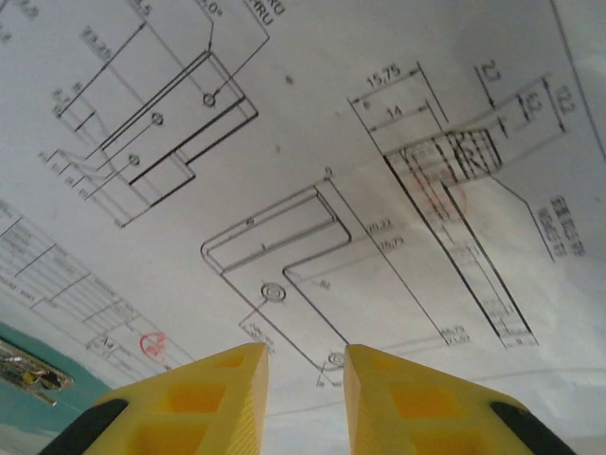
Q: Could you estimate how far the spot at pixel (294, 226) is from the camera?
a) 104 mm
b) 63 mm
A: a
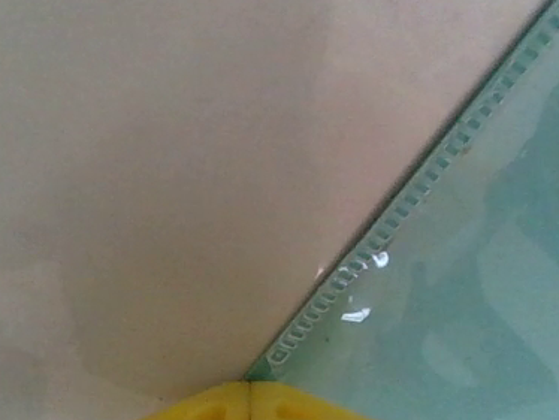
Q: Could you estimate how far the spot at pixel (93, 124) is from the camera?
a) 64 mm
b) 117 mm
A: a
